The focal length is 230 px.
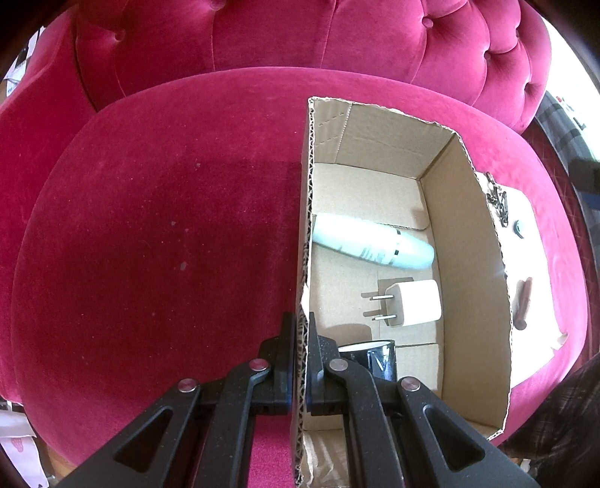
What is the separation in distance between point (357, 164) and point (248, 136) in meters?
0.103

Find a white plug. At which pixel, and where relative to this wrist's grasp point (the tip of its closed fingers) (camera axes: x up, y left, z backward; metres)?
[413, 302], offset (0.010, -0.068, 0.010)

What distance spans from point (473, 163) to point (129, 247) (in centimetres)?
37.4

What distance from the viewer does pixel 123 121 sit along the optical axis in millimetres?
201

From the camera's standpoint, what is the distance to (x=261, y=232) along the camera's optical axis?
153mm

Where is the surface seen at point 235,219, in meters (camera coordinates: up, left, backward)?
(0.028, 0.043, -0.156)

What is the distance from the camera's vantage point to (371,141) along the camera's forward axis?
0.145 m

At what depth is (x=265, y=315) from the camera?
0.135m

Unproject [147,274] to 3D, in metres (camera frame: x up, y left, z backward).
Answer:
(-0.011, 0.106, -0.137)

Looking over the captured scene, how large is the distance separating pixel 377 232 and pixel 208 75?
12.83 inches

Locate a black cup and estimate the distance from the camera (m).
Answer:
(371, 357), 0.107 m

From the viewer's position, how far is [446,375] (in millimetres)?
125

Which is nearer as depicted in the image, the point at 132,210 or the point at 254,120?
the point at 132,210

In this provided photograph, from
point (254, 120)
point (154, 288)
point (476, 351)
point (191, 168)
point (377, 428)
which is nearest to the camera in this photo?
point (377, 428)

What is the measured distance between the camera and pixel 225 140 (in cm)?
18.4

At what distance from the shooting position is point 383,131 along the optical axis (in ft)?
0.444

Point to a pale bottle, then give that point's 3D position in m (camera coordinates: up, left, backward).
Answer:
(371, 242), at (0.010, -0.046, -0.136)

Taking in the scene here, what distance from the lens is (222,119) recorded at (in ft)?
0.642

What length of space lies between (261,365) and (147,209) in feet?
0.513

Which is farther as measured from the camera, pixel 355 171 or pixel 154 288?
pixel 355 171

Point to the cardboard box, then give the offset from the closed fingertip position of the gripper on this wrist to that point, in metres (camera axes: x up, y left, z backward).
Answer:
(469,240), offset (0.047, -0.115, 0.010)
